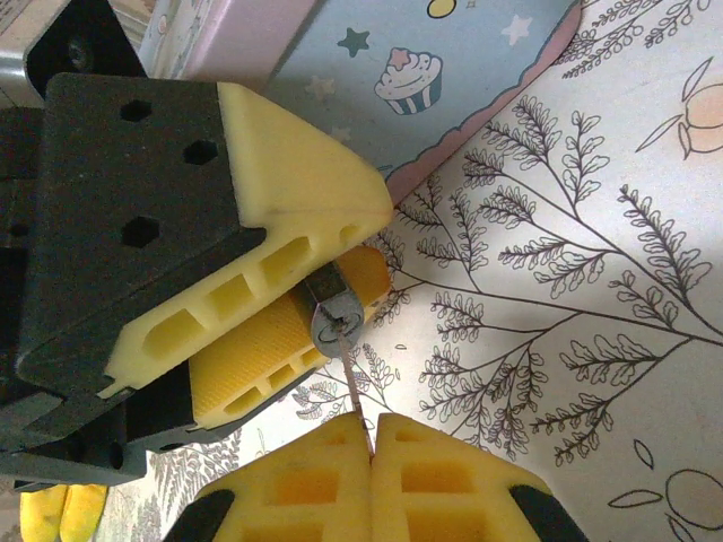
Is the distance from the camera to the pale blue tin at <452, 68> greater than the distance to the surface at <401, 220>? Nope.
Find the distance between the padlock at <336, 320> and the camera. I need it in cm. 10.1 cm.
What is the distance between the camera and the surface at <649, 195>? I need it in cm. 8.7 cm.
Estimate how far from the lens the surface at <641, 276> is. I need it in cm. 8.5 cm.
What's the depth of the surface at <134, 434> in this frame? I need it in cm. 10.5 cm.
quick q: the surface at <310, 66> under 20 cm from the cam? Yep.
